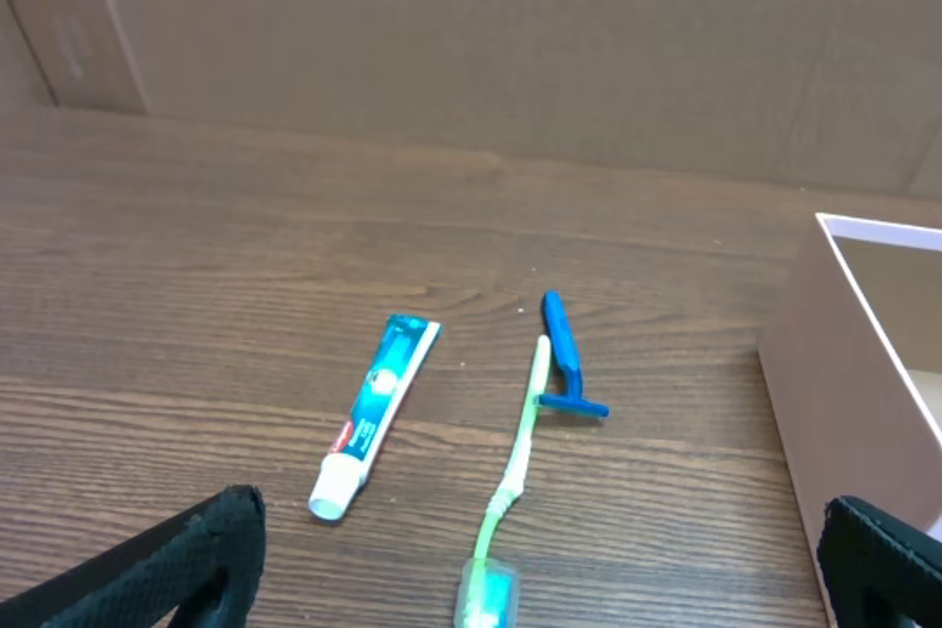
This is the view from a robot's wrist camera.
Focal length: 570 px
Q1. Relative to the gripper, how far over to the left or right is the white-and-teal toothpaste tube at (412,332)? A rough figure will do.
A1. Left: 8 cm.

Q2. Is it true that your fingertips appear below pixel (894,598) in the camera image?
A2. No.

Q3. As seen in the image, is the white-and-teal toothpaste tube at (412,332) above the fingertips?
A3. Yes.

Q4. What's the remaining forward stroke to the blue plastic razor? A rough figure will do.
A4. About 19 cm.

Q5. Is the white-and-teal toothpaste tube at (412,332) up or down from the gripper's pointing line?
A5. Down.

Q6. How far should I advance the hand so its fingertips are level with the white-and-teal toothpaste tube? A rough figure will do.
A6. About 24 cm.

